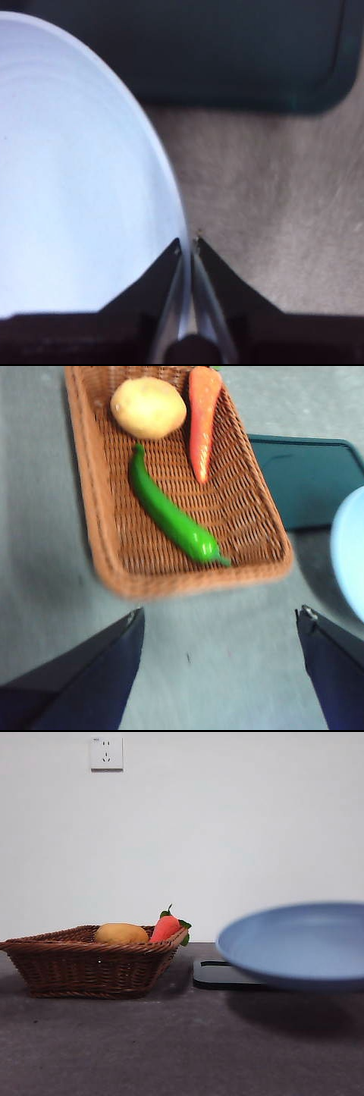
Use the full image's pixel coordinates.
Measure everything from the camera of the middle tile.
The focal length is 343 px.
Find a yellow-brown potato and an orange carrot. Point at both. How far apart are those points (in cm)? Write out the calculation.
Yellow-brown potato: pixel (148, 408), depth: about 36.9 cm
Orange carrot: pixel (204, 419), depth: about 40.9 cm
Difference across the image: about 5.7 cm
Depth difference = 40.9 - 36.9 = 4.0 cm
Distance = sqrt(difference across the image^2 + depth difference^2) = sqrt(5.7^2 + 4.0^2) = 7.0 cm
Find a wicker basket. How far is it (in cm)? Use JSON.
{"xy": [88, 479], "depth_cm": 31.2}
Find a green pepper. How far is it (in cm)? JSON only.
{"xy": [172, 510], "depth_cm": 35.3}
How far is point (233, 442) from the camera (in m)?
0.416
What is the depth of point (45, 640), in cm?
28.6
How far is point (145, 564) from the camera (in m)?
0.343
